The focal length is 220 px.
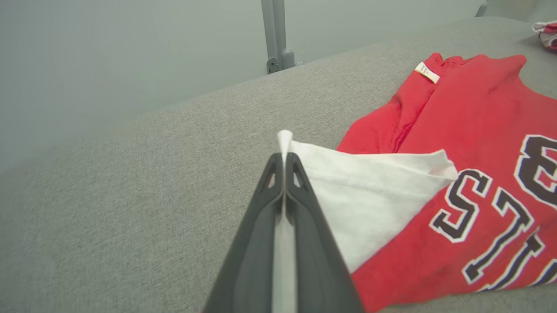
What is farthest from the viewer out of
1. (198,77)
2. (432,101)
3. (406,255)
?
(198,77)

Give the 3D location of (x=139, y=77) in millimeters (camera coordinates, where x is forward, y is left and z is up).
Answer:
(522, 343, 196)

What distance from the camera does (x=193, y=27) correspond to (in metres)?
0.499

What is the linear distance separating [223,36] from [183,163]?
0.448m

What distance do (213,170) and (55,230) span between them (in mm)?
153

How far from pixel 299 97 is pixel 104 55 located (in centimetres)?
47.1

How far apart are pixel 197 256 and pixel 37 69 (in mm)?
573

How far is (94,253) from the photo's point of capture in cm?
17.5

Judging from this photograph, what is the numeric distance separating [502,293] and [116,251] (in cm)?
28.4

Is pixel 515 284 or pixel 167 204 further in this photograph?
pixel 167 204

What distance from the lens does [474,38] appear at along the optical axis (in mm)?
378

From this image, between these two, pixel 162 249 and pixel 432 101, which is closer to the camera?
pixel 162 249

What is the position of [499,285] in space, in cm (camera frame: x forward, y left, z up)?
(13.5, -14.2, -8.3)

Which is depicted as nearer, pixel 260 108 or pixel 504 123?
pixel 504 123

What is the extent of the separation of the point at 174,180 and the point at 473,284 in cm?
24.3

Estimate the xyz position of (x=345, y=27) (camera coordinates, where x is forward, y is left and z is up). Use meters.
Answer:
(0.685, -0.216, 0.417)

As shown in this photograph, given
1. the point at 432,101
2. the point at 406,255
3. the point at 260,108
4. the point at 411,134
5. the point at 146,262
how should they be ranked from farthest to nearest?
the point at 260,108 > the point at 432,101 > the point at 411,134 > the point at 146,262 > the point at 406,255

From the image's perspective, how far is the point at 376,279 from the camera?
0.407 feet

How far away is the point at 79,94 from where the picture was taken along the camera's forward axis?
488mm

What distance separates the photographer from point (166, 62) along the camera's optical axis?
52.6cm

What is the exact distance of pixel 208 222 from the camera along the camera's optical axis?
18.3cm

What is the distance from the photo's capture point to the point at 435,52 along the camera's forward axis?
13.71 inches

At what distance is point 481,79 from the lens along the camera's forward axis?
0.741ft
